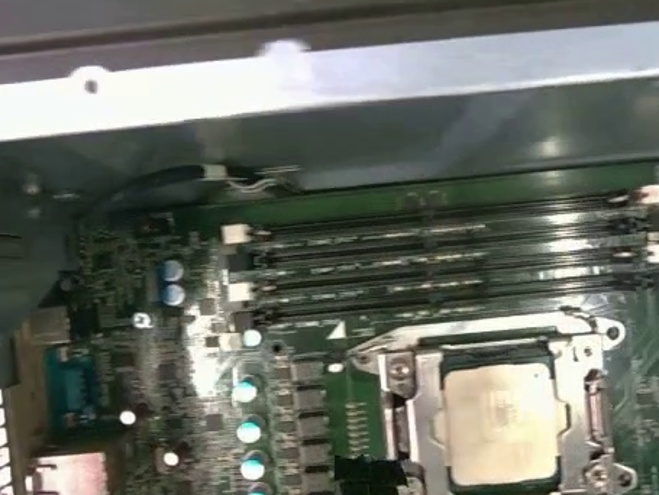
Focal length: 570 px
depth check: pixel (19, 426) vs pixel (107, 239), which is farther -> pixel (107, 239)
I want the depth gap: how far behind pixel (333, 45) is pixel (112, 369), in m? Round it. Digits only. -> 0.15
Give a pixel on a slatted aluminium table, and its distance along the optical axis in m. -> Slatted aluminium table not visible
